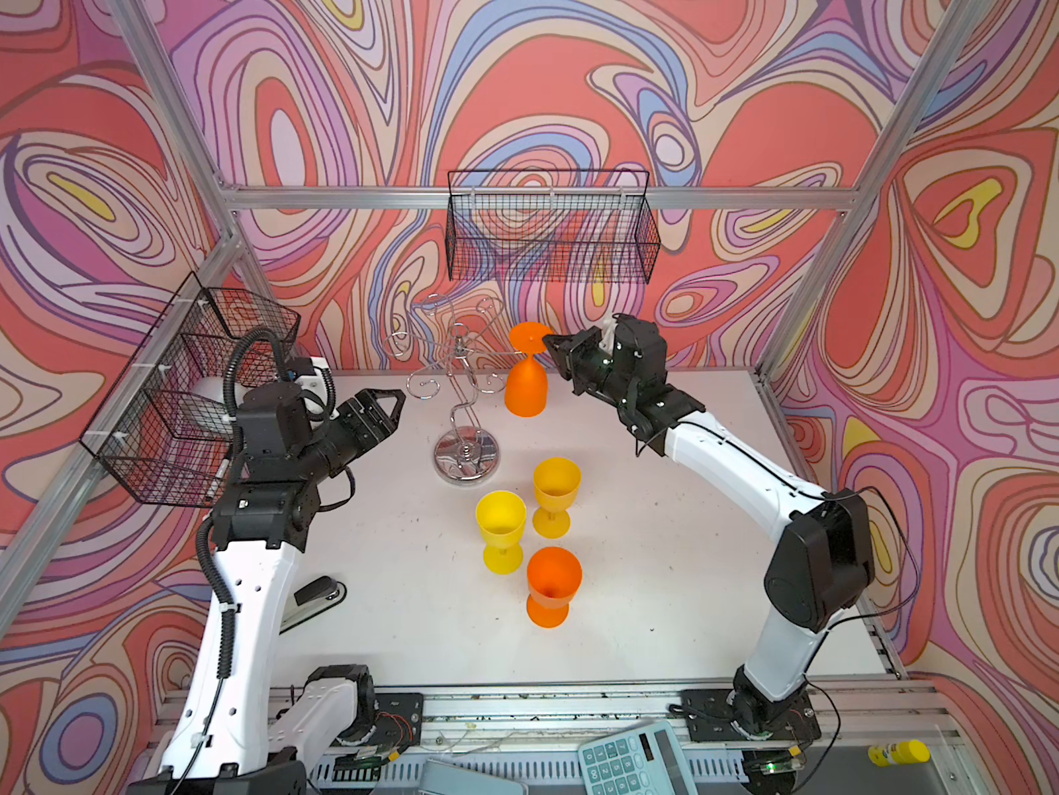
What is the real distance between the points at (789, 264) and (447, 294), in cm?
76.1
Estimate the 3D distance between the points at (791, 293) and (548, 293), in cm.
56.1
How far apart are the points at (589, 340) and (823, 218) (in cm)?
64.4
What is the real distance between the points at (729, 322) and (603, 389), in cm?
64.6
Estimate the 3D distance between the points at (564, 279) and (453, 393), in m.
0.387
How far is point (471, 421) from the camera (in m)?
0.960
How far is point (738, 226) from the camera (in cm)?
100.6
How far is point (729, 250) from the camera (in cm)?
105.1
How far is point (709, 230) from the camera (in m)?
1.013
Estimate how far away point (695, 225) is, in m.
1.004
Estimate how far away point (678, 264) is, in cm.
105.0
